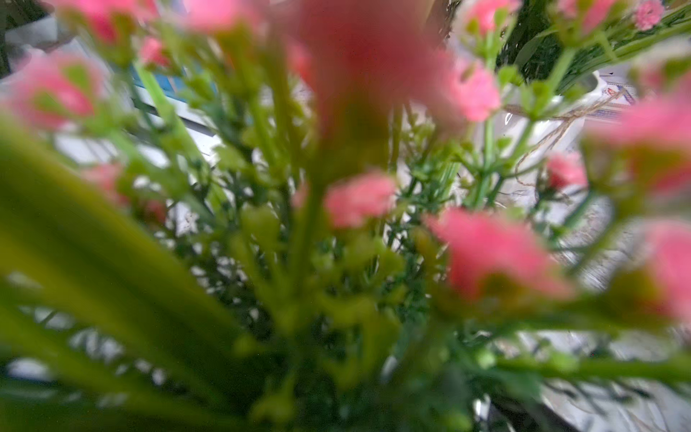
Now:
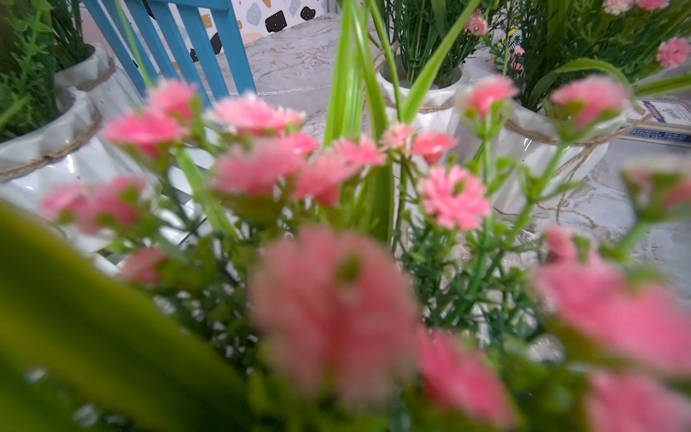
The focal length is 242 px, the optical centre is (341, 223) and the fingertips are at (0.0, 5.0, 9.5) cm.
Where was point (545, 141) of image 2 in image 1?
[525, 115]
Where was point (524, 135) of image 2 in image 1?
[506, 109]
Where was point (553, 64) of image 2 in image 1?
[534, 35]
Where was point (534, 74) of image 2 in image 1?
[516, 46]
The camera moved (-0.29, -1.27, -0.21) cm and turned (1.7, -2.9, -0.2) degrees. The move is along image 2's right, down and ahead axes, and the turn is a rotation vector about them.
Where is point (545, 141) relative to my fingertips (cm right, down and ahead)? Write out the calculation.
Same point in image 1: (525, 115)
Lens distortion: small
Without the rotation = (525, 115) rotated by (-1.7, 2.9, 0.2) degrees = (543, 120)
Disparity in y = 120 - 141 = -21 px
Pixels from centre = 120 - 223 = -103 px
Depth = (focal length · move down - pixels from centre · move ahead) / disparity = (242 · (-1.27) - (-103) · (-0.21)) / (-21) = (-307.34 - 21.63) / (-21) = -328.97 / (-21) = 15.7 cm
Right of the camera ≈ 13.2 cm
Down from the camera ≈ -5.0 cm
From the fingertips = (right, down, depth) - fingertips = (13.2, -5.0, 15.7) - (0.0, 5.0, 9.5) = (13.2, -10.0, 6.2) cm
Is that point where the fingertips would close? no
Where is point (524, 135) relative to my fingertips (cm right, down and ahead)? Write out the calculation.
Same point in image 1: (506, 109)
Lens distortion: small, but non-square pixels can throw off triangulation
Depth by eye ≈ 17.4 cm
Right of the camera ≈ 13.2 cm
Down from the camera ≈ -5.9 cm
From the fingertips = (right, down, depth) - fingertips = (13.2, -5.9, 17.4) - (0.0, 5.0, 9.5) = (13.2, -10.9, 7.9) cm
Is that point where the fingertips would close? no
